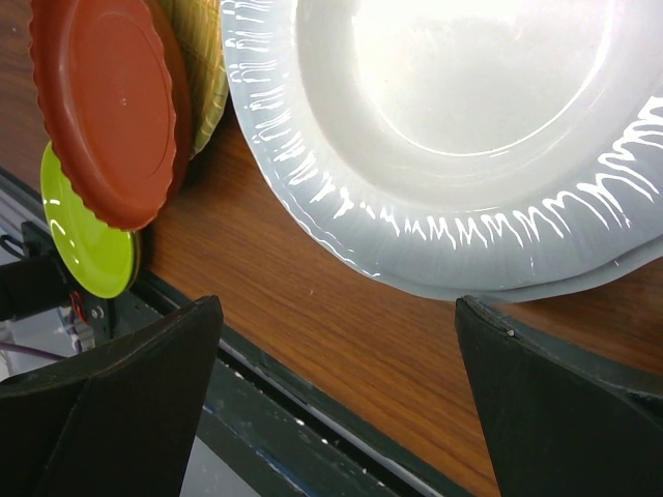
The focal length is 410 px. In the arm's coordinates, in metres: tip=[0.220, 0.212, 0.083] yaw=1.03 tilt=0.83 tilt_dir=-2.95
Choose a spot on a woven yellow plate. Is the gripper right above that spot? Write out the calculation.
Woven yellow plate: pixel (194, 18)
Where the gripper would land: (378, 280)
Offset right in the image ≈ -0.141 m
Offset up in the image ≈ 0.123 m
Image right, in the arm's axes = (cos(yaw), sin(yaw)) = (cos(1.03), sin(1.03)) = (0.515, 0.857)
Image up, in the arm's axes = (-sin(yaw), cos(yaw)) = (-0.857, 0.515)
Move = offset right · image right + offset up · image up = -0.141 · (0.515, 0.857) + 0.123 · (-0.857, 0.515) = (-0.178, -0.057) m
Target = tip + move = (0.220, 0.212) + (-0.178, -0.057) = (0.042, 0.155) m
Distance to move = √((-0.178)² + (-0.057)²) = 0.187 m
Lined up (within 0.02 m)? 0.187 ≥ 0.02, so no
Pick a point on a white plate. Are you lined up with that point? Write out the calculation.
White plate: pixel (468, 144)
Where the gripper would land: (378, 280)
Offset right in the image ≈ 0.027 m
Offset up in the image ≈ 0.056 m
Image right, in the arm's axes = (cos(yaw), sin(yaw)) = (cos(1.03), sin(1.03)) = (0.515, 0.857)
Image up, in the arm's axes = (-sin(yaw), cos(yaw)) = (-0.857, 0.515)
Move = offset right · image right + offset up · image up = 0.027 · (0.515, 0.857) + 0.056 · (-0.857, 0.515) = (-0.034, 0.052) m
Target = tip + move = (0.220, 0.212) + (-0.034, 0.052) = (0.186, 0.264) m
Distance to move = √((-0.034)² + 0.052²) = 0.062 m
Lined up (within 0.02 m)? 0.062 ≥ 0.02, so no
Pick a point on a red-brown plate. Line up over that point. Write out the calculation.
Red-brown plate: pixel (111, 83)
Where the gripper would land: (378, 280)
Offset right in the image ≈ -0.225 m
Offset up in the image ≈ 0.093 m
Image right, in the arm's axes = (cos(yaw), sin(yaw)) = (cos(1.03), sin(1.03)) = (0.515, 0.857)
Image up, in the arm's axes = (-sin(yaw), cos(yaw)) = (-0.857, 0.515)
Move = offset right · image right + offset up · image up = -0.225 · (0.515, 0.857) + 0.093 · (-0.857, 0.515) = (-0.196, -0.145) m
Target = tip + move = (0.220, 0.212) + (-0.196, -0.145) = (0.024, 0.067) m
Distance to move = √((-0.196)² + (-0.145)²) = 0.244 m
Lined up already (within 0.02 m)? 0.244 ≥ 0.02, so no
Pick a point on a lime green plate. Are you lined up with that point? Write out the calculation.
Lime green plate: pixel (99, 254)
Where the gripper would land: (378, 280)
Offset right in the image ≈ -0.323 m
Offset up in the image ≈ -0.053 m (measured parallel to the ground, though from here the point appears above the landing spot)
Image right, in the arm's axes = (cos(yaw), sin(yaw)) = (cos(1.03), sin(1.03)) = (0.515, 0.857)
Image up, in the arm's axes = (-sin(yaw), cos(yaw)) = (-0.857, 0.515)
Move = offset right · image right + offset up · image up = -0.323 · (0.515, 0.857) + (-0.053) · (-0.857, 0.515) = (-0.121, -0.304) m
Target = tip + move = (0.220, 0.212) + (-0.121, -0.304) = (0.099, -0.092) m
Distance to move = √((-0.121)² + (-0.304)²) = 0.327 m
Lined up (within 0.02 m)? 0.327 ≥ 0.02, so no
